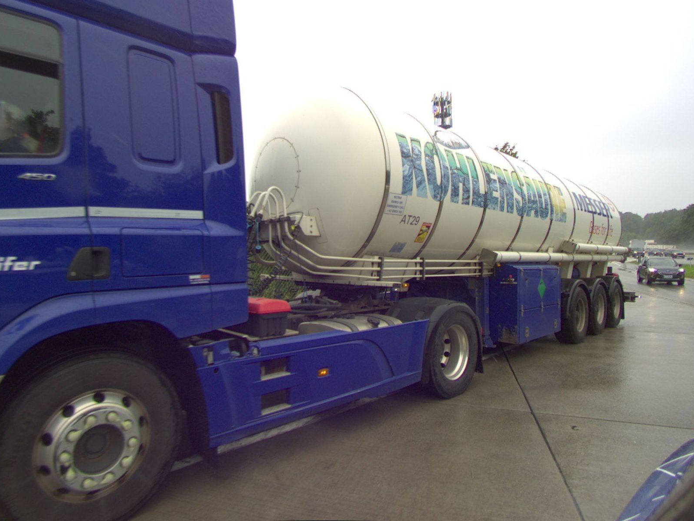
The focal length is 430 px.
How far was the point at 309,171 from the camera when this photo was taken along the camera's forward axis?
169 inches

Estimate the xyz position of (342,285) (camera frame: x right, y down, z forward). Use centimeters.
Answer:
(-5, 27, 481)

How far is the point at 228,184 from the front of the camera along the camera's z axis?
113 inches

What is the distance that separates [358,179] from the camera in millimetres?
4167

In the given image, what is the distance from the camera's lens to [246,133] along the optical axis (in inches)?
115

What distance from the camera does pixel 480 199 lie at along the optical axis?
560 cm

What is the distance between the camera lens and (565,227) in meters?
8.00

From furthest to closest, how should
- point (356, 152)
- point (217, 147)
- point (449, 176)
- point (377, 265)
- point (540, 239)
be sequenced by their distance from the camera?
1. point (540, 239)
2. point (449, 176)
3. point (377, 265)
4. point (356, 152)
5. point (217, 147)

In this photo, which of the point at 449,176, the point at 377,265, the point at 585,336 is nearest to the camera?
the point at 377,265

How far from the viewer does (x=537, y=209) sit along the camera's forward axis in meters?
6.98

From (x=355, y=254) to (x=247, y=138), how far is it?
2.00 metres

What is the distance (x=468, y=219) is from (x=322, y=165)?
2.23 m

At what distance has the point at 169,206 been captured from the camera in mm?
2540

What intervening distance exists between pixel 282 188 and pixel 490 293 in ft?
11.7

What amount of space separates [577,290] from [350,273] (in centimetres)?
527

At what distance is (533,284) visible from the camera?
21.7ft

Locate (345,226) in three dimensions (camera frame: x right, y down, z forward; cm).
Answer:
(-1, -32, 428)

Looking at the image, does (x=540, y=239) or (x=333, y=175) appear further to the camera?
(x=540, y=239)

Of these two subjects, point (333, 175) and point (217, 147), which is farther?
point (333, 175)

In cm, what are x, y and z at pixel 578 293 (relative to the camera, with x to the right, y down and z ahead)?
(410, 57, 788)

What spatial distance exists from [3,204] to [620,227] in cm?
1191

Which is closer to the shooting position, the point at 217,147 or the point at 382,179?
the point at 217,147

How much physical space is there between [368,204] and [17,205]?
2886 millimetres
